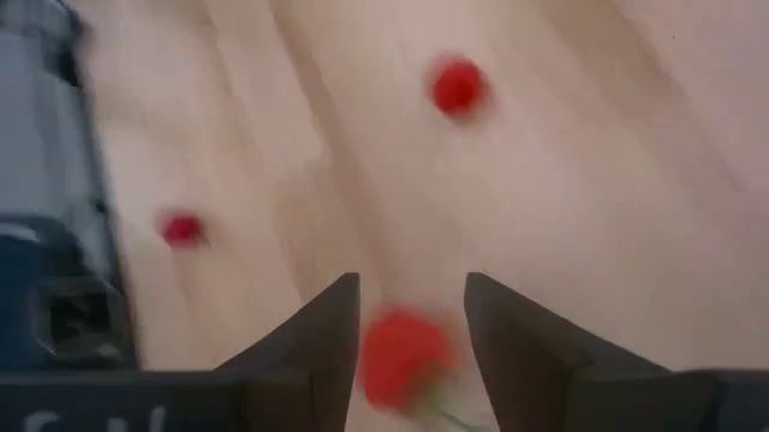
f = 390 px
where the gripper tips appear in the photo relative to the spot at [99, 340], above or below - above
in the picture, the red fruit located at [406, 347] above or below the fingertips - below
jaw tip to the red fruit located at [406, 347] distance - 3.0 in
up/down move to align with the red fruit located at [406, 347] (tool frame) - down: 2.4 in
